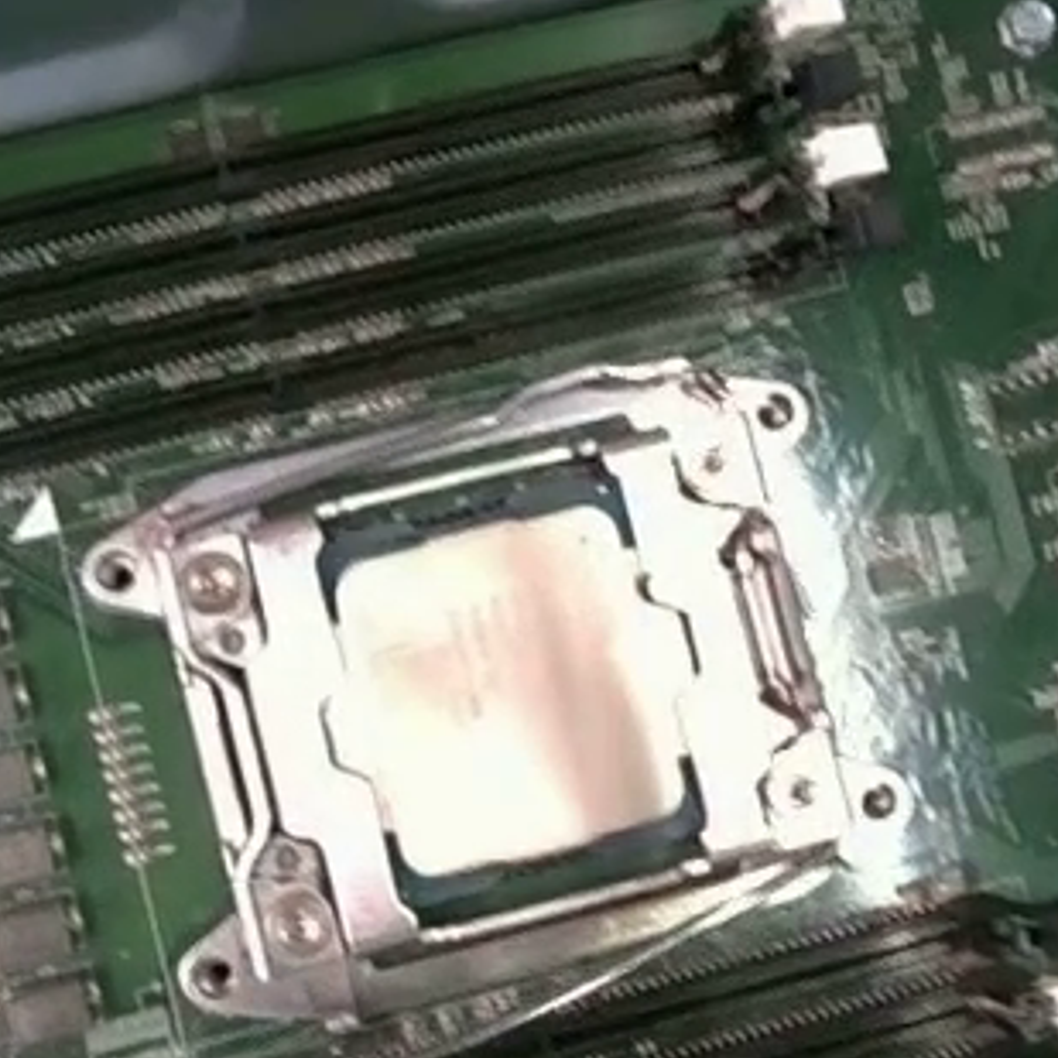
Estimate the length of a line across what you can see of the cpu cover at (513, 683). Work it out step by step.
True size ≈ 8.5 cm
Endpoints: (203, 769), (810, 601)
Size in pixels = √((810 − 203)² + (769 − 601)²) = 630 px
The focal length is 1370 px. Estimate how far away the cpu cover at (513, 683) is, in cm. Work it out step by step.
Depth = focal length × true size / size in pixels = 1370 × 8.5 / 630 = 18.5 cm
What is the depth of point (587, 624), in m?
0.180
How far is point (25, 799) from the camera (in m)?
0.178
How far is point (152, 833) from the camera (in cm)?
18.3
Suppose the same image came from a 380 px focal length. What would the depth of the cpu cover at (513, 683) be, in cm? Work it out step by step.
Depth = focal length × true size / size in pixels = 380 × 8.5 / 630 = 5.1 cm
